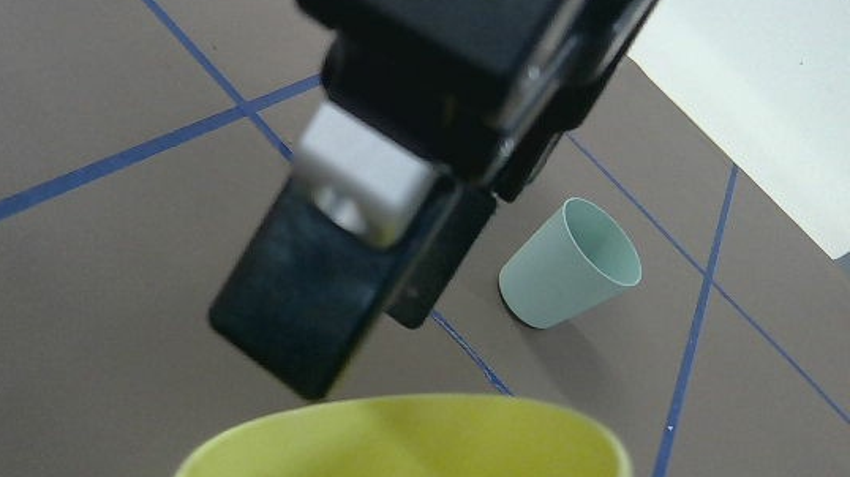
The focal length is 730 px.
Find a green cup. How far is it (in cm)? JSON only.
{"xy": [577, 261], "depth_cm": 51.5}
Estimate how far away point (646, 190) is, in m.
0.86
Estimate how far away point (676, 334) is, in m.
0.69
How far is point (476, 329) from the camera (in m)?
0.53
